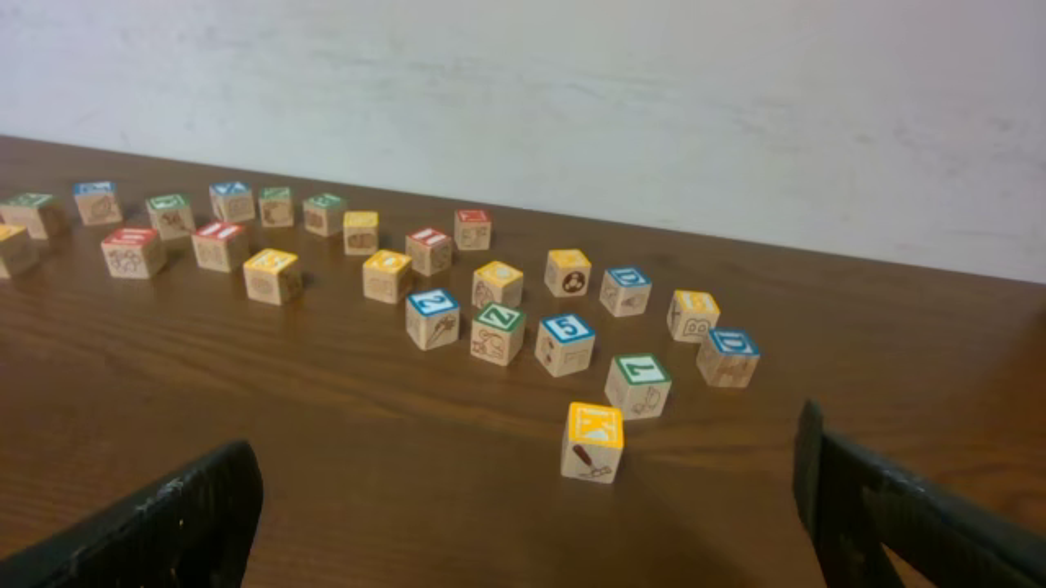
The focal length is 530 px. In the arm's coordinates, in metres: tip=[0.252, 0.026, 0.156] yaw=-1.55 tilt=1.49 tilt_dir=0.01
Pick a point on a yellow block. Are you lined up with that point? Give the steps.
Yellow block: pixel (597, 430)
Going straight down, the gripper lands: below the image
Offset right in the image ≈ 0.054 m
Offset up in the image ≈ 0.149 m
Image right, in the arm's axes = (cos(yaw), sin(yaw)) = (cos(-1.55), sin(-1.55)) = (0.021, -1.000)
Image up, in the arm's axes = (-sin(yaw), cos(yaw)) = (1.000, 0.021)
Move = offset right × image right + offset up × image up = 0.054 × (0.021, -1.000) + 0.149 × (1.000, 0.021) = (0.150, -0.051) m
New position = tip + move = (0.252, 0.026) + (0.150, -0.051) = (0.402, -0.025) m
Length of the move = √(0.150² + (-0.051)²) = 0.158 m
Lined up (within 0.02 m)? 0.158 ≥ 0.02, so no
